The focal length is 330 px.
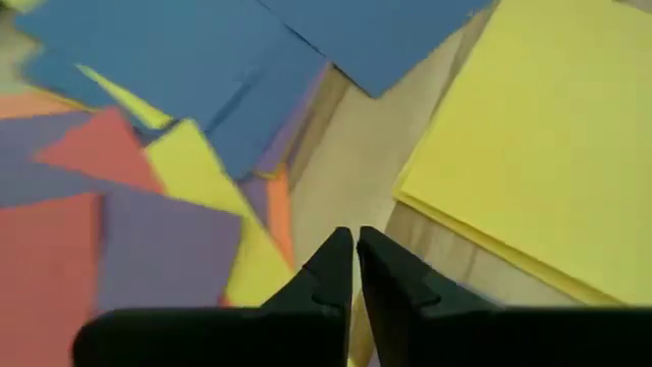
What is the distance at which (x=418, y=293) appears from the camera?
6.3 centimetres

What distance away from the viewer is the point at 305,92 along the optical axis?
0.853 ft

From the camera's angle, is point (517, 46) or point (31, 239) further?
point (517, 46)

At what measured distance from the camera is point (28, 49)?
0.283 meters

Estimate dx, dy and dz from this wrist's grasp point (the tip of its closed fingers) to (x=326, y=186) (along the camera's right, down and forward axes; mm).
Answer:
(-12, -19, 125)

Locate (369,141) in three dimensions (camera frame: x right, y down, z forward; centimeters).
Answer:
(3.0, -3.4, 24.5)

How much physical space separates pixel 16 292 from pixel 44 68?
18.3cm

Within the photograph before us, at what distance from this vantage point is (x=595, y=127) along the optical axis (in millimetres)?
240

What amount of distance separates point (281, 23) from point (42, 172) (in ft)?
0.720

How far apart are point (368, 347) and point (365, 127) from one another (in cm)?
15.0

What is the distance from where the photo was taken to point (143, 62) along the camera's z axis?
0.274m

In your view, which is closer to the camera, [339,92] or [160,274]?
[160,274]

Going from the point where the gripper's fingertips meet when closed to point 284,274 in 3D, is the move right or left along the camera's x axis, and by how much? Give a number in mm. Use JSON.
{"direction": "left", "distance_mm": 38}

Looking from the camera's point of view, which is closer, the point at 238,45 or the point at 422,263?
the point at 422,263

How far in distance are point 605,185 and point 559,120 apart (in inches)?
2.15

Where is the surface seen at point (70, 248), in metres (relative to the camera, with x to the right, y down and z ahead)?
(-0.173, 0.042, 0.219)

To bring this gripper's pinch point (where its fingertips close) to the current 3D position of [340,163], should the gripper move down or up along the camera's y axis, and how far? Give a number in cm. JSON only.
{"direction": "up", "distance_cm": 3.6}

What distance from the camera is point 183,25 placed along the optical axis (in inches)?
11.28

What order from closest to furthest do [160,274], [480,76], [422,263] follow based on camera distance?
[422,263] → [160,274] → [480,76]

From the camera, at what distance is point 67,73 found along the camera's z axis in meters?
0.272

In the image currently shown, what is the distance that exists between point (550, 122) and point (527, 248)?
3.91 inches

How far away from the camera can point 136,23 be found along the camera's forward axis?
28.9cm

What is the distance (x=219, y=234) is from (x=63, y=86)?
19.1 centimetres

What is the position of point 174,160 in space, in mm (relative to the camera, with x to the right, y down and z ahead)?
(-112, -19, 240)

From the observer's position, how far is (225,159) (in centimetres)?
24.0

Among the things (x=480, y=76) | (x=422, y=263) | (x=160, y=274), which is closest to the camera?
(x=422, y=263)

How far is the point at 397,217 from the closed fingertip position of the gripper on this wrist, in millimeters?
121
